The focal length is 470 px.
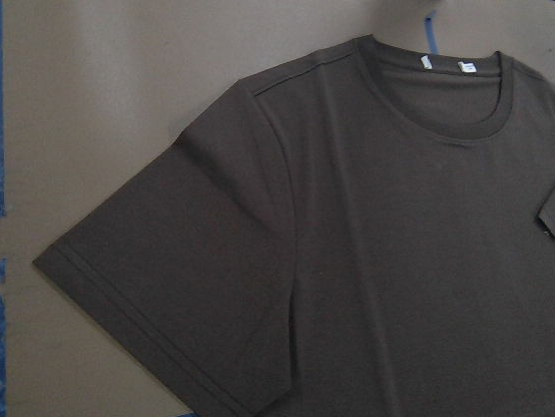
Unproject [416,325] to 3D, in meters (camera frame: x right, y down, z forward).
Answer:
(0.113, 0.095, 0.376)

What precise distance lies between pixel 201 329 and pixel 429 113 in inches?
11.78

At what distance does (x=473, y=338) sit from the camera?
1.280 feet

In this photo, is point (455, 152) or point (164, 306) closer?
point (164, 306)

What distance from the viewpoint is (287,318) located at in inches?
13.47

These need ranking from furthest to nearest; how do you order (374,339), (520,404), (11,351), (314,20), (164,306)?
(314,20)
(520,404)
(374,339)
(164,306)
(11,351)

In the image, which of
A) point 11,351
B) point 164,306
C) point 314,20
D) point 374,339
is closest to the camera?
point 11,351

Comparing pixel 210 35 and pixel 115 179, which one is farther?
pixel 210 35

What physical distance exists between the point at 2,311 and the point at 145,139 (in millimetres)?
147

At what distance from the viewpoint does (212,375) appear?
0.313 m

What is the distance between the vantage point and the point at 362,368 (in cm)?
34.8

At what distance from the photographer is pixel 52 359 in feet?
0.934

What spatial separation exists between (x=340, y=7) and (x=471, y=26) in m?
0.167

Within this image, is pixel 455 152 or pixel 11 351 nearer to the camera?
pixel 11 351

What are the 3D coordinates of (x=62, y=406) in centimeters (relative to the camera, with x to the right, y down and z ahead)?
(-12.8, 11.8, 27.9)

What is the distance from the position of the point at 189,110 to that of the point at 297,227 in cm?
12.5

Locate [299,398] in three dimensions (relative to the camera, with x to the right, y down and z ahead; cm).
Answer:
(1.5, 13.3, 32.6)

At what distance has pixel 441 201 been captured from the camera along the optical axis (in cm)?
42.6

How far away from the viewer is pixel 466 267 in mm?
412

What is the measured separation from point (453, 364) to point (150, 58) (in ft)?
1.134

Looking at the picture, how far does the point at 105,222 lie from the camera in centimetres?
32.1

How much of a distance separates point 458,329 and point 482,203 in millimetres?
127

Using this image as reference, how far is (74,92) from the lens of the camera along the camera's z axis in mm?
343
